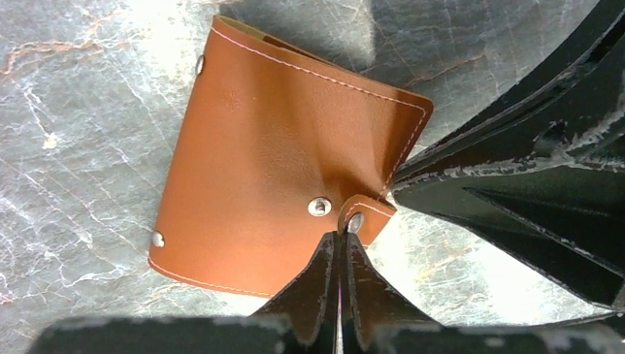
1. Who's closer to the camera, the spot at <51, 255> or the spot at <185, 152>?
the spot at <185, 152>
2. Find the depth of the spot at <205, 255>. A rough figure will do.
~163 millimeters
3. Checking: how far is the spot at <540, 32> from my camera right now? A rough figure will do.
~149 millimeters
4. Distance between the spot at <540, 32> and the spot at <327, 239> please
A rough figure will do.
~108 millimeters
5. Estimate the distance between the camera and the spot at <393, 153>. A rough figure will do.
~149 millimeters
